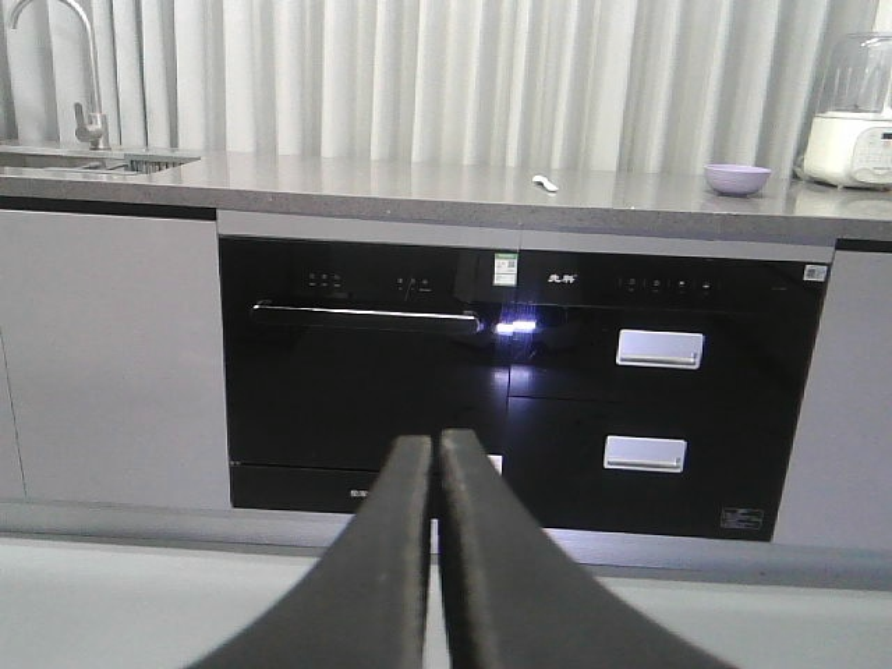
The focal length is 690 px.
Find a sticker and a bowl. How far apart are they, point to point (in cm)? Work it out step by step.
Sticker: at (735, 519), depth ≈ 149.7 cm
Bowl: at (729, 180), depth ≈ 145.3 cm
Gap in the image plane ≈ 72.0 cm
Depth gap = 149.7 - 145.3 = 4.4 cm
Straight-line distance = √(gap in the image plane² + depth gap²) = √(72.0² + 4.4²) = 72.1 cm
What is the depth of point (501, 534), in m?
0.083
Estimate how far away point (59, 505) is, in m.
1.561
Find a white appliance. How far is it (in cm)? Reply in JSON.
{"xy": [850, 140], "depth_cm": 164.6}
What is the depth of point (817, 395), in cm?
139.7
